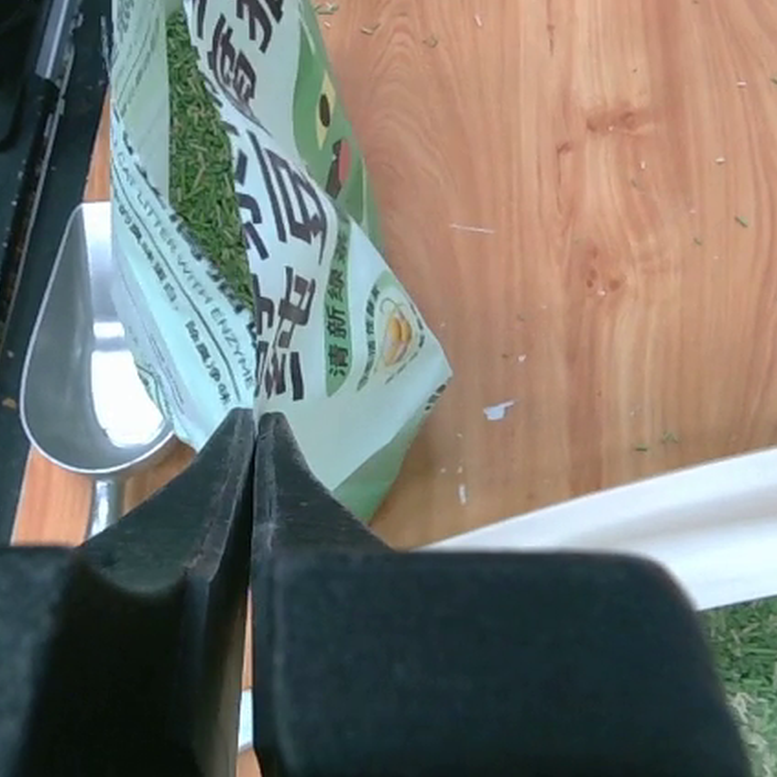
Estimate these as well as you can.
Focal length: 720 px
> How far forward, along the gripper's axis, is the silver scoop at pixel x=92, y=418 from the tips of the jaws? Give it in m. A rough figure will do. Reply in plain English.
Moving straight along its axis, the tool tip reaches the level of the silver scoop at pixel x=92, y=418 after 0.11 m.
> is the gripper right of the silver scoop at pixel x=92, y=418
yes
